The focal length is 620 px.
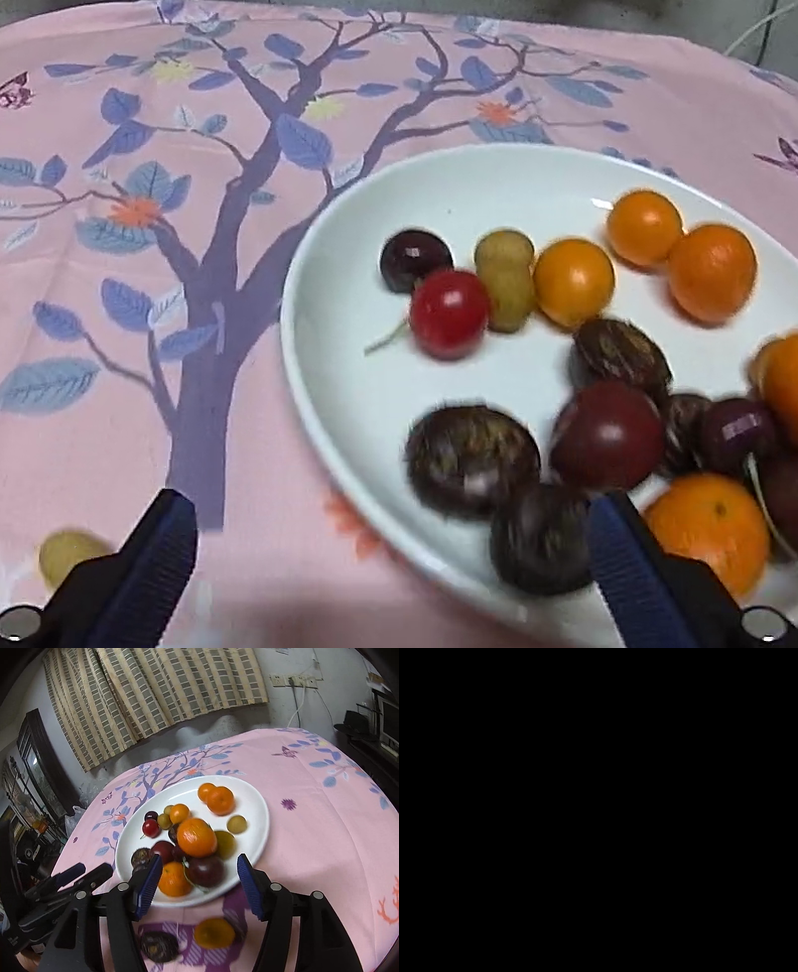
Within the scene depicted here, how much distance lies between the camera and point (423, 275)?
0.815ft

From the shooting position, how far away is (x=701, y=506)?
15.9 cm

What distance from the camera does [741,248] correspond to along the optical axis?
246 millimetres

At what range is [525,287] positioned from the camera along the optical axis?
0.243m

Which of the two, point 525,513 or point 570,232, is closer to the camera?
point 525,513

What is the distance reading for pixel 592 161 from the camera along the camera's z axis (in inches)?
12.31

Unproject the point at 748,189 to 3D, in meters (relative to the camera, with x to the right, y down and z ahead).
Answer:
(0.241, -0.094, 0.373)

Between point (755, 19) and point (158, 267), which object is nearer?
point (158, 267)

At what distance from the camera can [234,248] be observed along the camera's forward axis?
0.280 meters

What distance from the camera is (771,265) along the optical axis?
276mm

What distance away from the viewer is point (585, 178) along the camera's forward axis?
0.312 m

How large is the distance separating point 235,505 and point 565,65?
42.0 cm

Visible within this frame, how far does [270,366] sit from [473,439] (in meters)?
0.083

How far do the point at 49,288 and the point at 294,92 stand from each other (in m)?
0.201

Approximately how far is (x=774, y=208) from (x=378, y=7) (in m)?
0.726

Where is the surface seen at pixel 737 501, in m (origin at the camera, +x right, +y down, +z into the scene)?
(0.101, 0.052, 0.159)

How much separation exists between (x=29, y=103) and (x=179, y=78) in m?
0.110

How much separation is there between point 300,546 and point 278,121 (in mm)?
263

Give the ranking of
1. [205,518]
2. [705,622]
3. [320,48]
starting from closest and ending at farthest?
[705,622] → [205,518] → [320,48]

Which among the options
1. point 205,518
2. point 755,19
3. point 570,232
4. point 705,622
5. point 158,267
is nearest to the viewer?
point 705,622

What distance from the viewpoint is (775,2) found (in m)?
0.839

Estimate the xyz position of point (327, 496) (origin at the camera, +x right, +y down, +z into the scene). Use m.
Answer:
(-0.023, 0.055, 0.191)

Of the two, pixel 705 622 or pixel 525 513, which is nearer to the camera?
pixel 705 622
